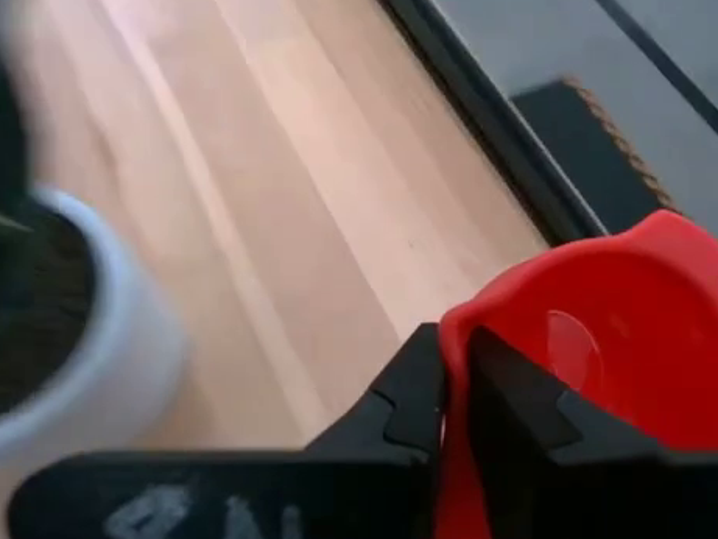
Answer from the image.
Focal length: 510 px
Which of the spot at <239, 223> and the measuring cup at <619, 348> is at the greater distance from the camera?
The farther one is the spot at <239, 223>.
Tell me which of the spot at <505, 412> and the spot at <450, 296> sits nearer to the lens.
The spot at <505, 412> is nearer.
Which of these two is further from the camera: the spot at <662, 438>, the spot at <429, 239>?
The farther one is the spot at <429, 239>.
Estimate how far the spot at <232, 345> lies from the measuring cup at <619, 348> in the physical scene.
179 millimeters or so.
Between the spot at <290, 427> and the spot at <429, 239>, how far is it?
My estimate is 117 millimeters.
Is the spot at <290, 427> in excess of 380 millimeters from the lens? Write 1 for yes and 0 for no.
0
